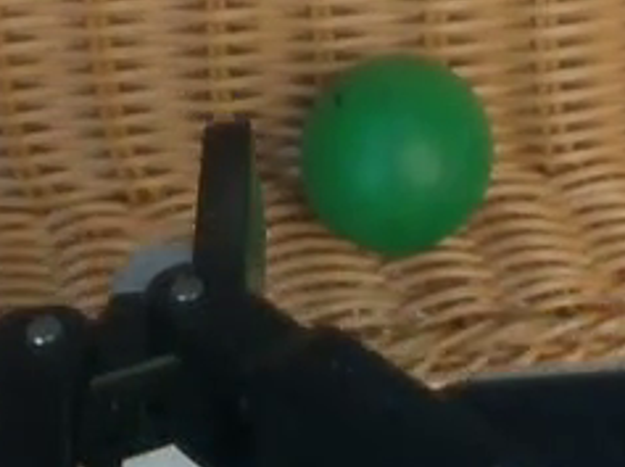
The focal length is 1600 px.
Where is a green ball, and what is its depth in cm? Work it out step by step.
Pixel: (396, 133)
Edges: (398, 56), (398, 254)
Span in the image = 254 − 56 = 198 px
Real span ≈ 4.5 cm
Depth = focal length × real span / span in the image = 1600 × 4.5 / 198 = 36.4 cm
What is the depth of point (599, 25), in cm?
38.3
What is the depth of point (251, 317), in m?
0.174
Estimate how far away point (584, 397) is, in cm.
15.9
